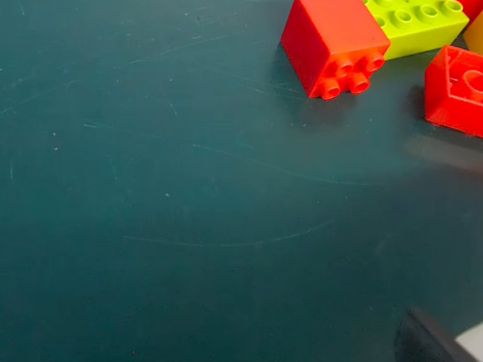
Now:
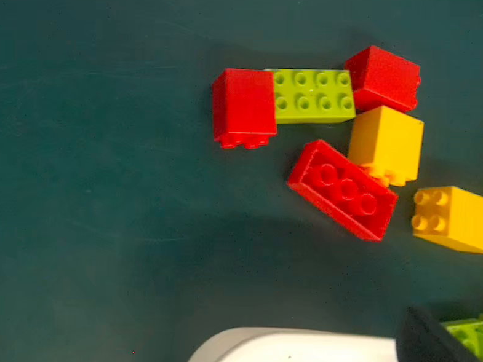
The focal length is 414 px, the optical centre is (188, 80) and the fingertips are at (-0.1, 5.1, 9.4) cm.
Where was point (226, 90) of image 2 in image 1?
[307, 14]
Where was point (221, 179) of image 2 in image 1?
[336, 140]
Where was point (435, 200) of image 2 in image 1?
out of view
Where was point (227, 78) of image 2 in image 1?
[303, 3]
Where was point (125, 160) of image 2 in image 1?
[204, 146]
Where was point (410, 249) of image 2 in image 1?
out of view
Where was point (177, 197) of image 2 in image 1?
[291, 174]
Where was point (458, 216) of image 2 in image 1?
out of view
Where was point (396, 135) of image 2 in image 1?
out of view
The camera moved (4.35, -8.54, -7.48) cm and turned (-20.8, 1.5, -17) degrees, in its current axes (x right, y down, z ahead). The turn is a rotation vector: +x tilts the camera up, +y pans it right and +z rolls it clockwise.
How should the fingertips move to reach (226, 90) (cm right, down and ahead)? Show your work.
Same point in image 1: (307, 14)
Lens distortion: small
Corrected for the turn = (307, 14) rotated by (20.8, -1.5, 17) degrees = (348, -110)
Disparity in y = -110 - 90 = -200 px
Pixels from centre = -110 - 80 = -190 px
Depth = (focal length * move down - pixels from centre * move ahead) / disparity = (414 * (-8.54) - (-190) * (-7.48)) / (-200) = (-3535.56 - 1421.2) / (-200) = -4956.76 / (-200) = 24.8 cm
Right of the camera = (x - centre x) * depth / focal length = (226 - 188) * 24.8 / 414 = 2.3 cm
Down from the camera = (y - centre y) * depth / focal length = (90 - 80) * 24.8 / 414 = 0.6 cm
From the fingertips = (right, down, depth) - fingertips = (2.3, 0.6, 24.8) - (-0.1, 5.1, 9.4) = (2.4, -4.5, 15.4) cm
If I closed now, would that point be between the fingertips? no
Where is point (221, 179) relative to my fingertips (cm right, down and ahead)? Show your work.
Same point in image 1: (336, 140)
Lens distortion: small
Corrected for the turn = (336, 140) rotated by (20.8, -1.5, 17) degrees = (322, 29)
Disparity in y = 29 - 179 = -150 px
Pixels from centre = 29 - 80 = -51 px
Depth = (focal length * move down - pixels from centre * move ahead) / disparity = (414 * (-8.54) - (-51) * (-7.48)) / (-150) = (-3535.56 - 381.48) / (-150) = -3917.04 / (-150) = 26.1 cm
Right of the camera: about 2.1 cm
Down from the camera: about 5.8 cm
From the fingertips = (right, down, depth) - fingertips = (2.1, 5.8, 26.1) - (-0.1, 5.1, 9.4) = (2.2, 0.7, 16.7) cm
If I closed now, would that point be between the fingertips? no
